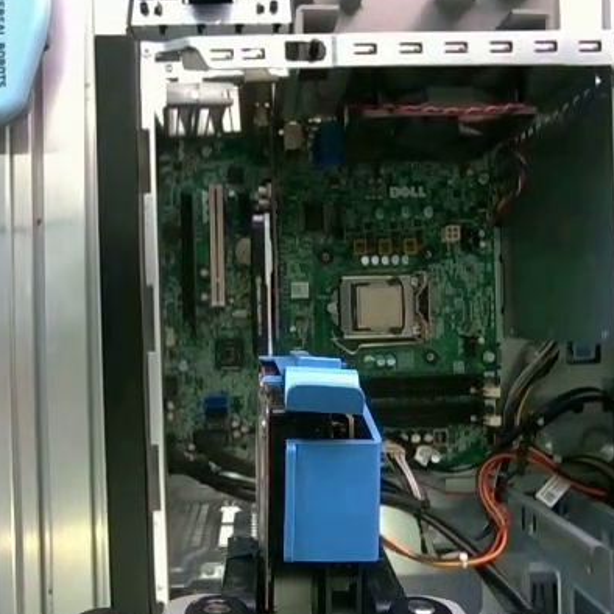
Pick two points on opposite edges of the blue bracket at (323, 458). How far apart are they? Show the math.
Actual size ≈ 1.9 cm
Endpoints: (286, 462), (380, 452)
Size in the image = sqrt((380 - 286)^2 + (462 - 452)^2) = 95 px
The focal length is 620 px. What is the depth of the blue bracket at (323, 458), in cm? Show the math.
Distance = focal length * actual size / size in the image = 620 * 1.9 / 95 = 12.4 cm
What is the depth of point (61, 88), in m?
0.459
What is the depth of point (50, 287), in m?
0.457
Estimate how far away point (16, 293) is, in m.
0.457
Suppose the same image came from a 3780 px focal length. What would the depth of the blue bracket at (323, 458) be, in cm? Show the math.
Distance = focal length * actual size / size in the image = 3780 * 1.9 / 95 = 75.6 cm
